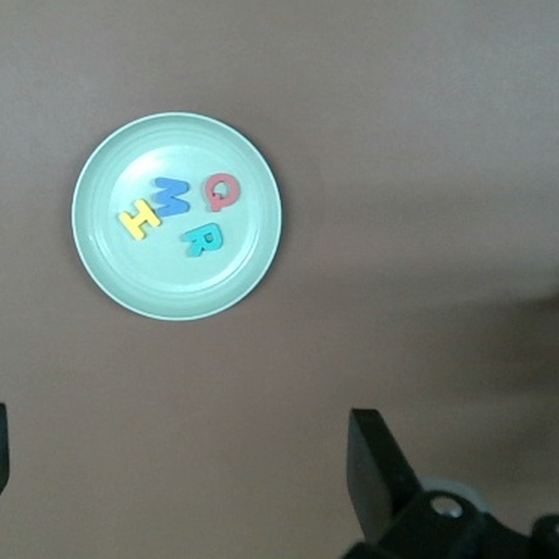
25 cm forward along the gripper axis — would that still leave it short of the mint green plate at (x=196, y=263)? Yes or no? yes
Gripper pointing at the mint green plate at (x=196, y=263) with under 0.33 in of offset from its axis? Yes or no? no
